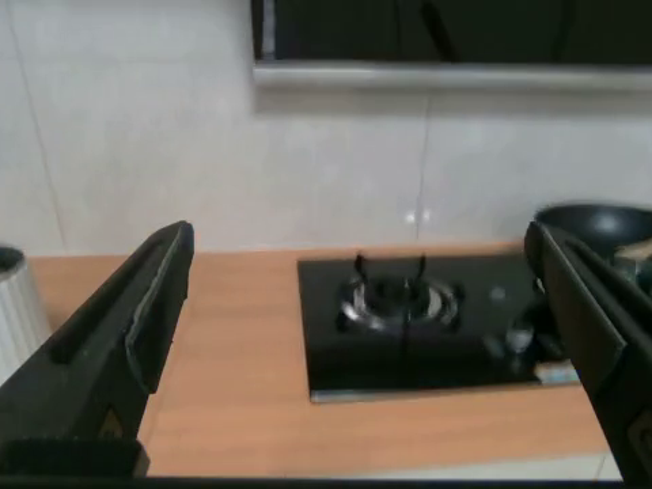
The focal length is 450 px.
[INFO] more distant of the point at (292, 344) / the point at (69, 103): the point at (69, 103)
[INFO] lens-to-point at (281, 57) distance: 773 mm
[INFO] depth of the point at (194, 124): 878 mm
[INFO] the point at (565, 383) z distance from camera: 601 mm
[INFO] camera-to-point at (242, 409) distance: 548 mm
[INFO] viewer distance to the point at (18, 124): 849 mm
